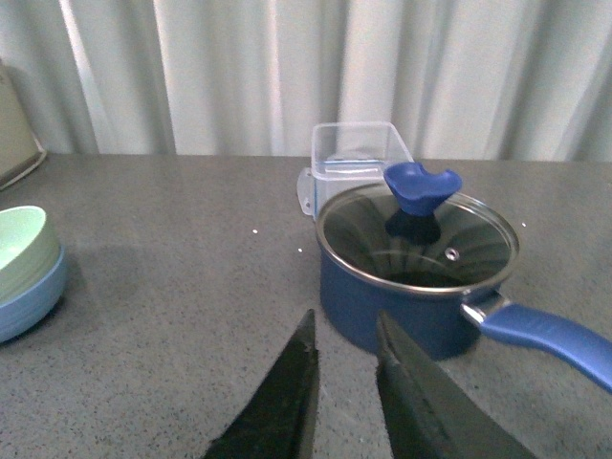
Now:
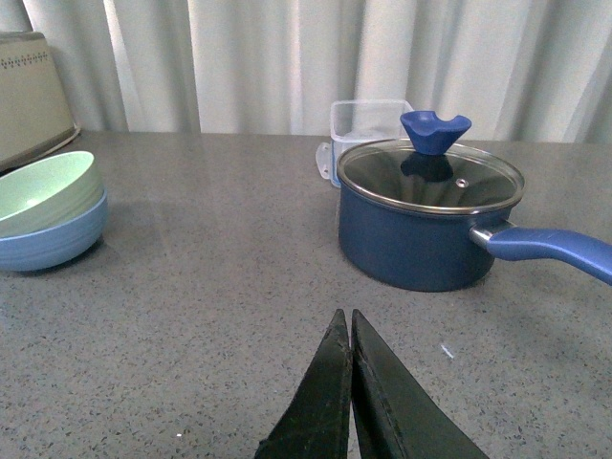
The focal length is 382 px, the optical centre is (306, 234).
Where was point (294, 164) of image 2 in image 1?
[274, 194]
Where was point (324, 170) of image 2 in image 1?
[306, 204]
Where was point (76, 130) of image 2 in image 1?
[41, 154]
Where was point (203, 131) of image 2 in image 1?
[179, 153]
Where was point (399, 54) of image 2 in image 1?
[383, 72]
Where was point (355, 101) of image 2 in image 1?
[338, 124]
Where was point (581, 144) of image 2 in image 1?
[573, 163]
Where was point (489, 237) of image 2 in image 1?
[481, 318]
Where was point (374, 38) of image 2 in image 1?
[357, 55]
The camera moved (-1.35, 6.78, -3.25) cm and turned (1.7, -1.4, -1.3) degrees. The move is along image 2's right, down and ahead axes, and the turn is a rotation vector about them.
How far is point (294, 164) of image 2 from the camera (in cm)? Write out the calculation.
In image 1: (274, 194)
Lens distortion: small
Without the rotation = (274, 194) rotated by (-1.7, 1.4, 1.3) degrees = (284, 205)
Parallax in y = 205 - 164 = 41 px
Pixels from centre = 205 - 234 = -29 px
Depth = (focal length * move down - pixels from centre * move ahead) / parallax = (382 * 6.78 - (-29) * (-3.25)) / 41 = (2589.96 - 94.25) / 41 = 2495.71 / 41 = 60.9 cm
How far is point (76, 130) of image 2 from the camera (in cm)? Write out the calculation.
In image 1: (41, 154)
Lens distortion: small
Without the rotation = (41, 154) rotated by (-1.7, 1.4, 1.3) degrees = (58, 161)
Parallax in y = 161 - 130 = 31 px
Pixels from centre = 161 - 234 = -73 px
Depth = (focal length * move down - pixels from centre * move ahead) / parallax = (382 * 6.78 - (-73) * (-3.25)) / 31 = (2589.96 - 237.25) / 31 = 2352.71 / 31 = 75.9 cm
